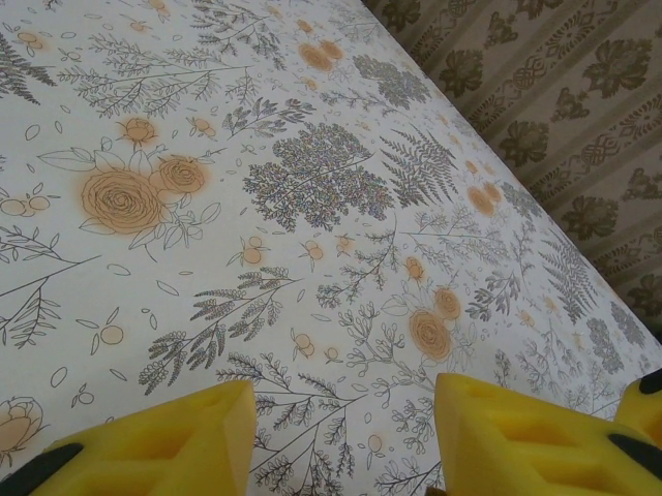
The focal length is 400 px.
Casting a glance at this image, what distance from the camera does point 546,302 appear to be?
1.354 feet

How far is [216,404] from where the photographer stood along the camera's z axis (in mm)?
78

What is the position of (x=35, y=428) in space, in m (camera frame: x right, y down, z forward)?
(-0.114, 0.068, 0.152)

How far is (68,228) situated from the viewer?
0.197 meters

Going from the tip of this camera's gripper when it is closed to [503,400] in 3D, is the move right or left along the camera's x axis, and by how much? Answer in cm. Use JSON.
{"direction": "right", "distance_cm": 3.0}

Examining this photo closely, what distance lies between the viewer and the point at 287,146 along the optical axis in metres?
0.320

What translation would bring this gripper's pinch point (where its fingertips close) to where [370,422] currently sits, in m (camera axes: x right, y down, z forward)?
(0.019, 0.065, 0.137)

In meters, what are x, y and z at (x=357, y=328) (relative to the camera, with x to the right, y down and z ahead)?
(0.015, 0.052, 0.262)

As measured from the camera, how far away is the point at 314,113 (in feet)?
1.203

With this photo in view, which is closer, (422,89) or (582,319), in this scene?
(582,319)

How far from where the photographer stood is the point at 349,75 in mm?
442

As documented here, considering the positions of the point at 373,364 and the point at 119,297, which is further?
the point at 373,364

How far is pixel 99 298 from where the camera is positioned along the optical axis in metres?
0.188

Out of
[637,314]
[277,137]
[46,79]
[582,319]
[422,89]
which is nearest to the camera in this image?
[46,79]

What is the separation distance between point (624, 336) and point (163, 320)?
508mm

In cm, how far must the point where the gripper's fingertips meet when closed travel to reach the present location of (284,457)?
12.4

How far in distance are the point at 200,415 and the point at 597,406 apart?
408mm

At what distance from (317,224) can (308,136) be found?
9.3 cm

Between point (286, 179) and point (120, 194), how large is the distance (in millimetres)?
116

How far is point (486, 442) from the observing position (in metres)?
0.062

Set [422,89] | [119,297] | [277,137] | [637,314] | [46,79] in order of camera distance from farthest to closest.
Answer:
[637,314] > [422,89] > [277,137] > [46,79] > [119,297]

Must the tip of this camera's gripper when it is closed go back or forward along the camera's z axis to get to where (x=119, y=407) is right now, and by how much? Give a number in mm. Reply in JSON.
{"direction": "forward", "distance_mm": 76}

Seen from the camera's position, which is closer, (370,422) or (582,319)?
(370,422)

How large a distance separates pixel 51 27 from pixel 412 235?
11.65 inches

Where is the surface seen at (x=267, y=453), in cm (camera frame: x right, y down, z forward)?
(-3.2, 9.8, 19.2)

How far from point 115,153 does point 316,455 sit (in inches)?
7.94

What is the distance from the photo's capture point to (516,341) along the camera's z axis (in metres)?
0.348
